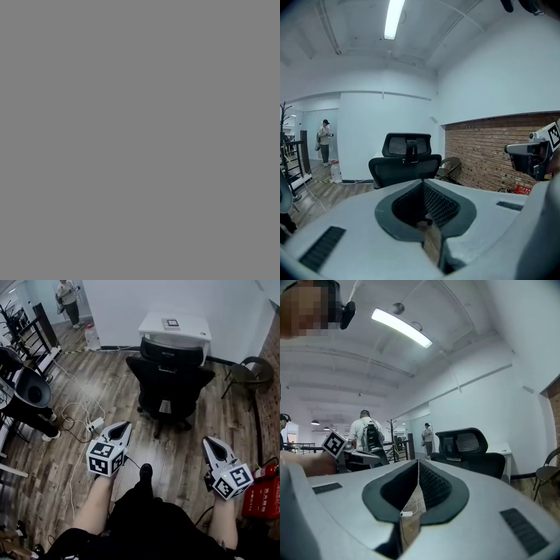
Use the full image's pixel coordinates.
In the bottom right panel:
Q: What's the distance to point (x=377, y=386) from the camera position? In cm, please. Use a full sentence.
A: Point (x=377, y=386) is at a depth of 368.3 centimetres.
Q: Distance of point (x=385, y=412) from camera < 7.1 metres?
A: yes
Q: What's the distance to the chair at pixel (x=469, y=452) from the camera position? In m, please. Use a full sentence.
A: The camera is separated from the chair at pixel (x=469, y=452) by 0.437 metres.
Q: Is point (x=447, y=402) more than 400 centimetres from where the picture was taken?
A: no
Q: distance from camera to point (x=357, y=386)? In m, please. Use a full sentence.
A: Seen from the camera, point (x=357, y=386) lies at a depth of 3.311 metres.
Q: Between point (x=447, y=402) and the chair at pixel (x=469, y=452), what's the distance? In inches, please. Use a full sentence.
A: From point (x=447, y=402) to the chair at pixel (x=469, y=452) it is 74.6 inches.
